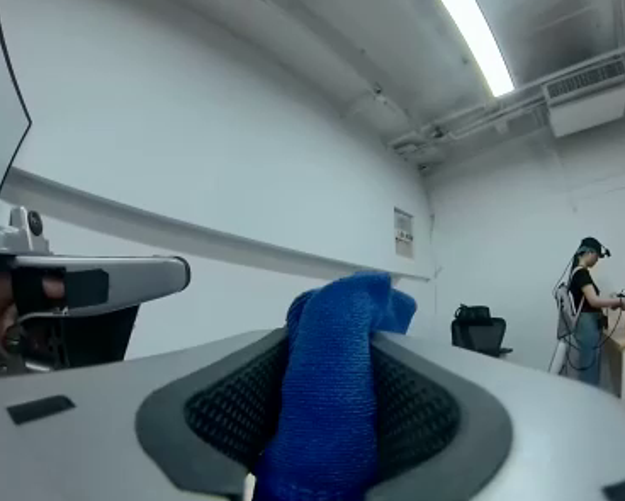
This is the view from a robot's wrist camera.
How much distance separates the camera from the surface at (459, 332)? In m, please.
Somewhere near 1.990m.
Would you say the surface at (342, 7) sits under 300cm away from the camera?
yes
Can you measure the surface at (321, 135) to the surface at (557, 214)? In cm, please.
Close to 239.8cm.
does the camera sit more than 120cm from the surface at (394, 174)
yes
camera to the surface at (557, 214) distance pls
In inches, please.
About 72.6in.
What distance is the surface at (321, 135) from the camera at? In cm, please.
Somewhere near 195.5cm.
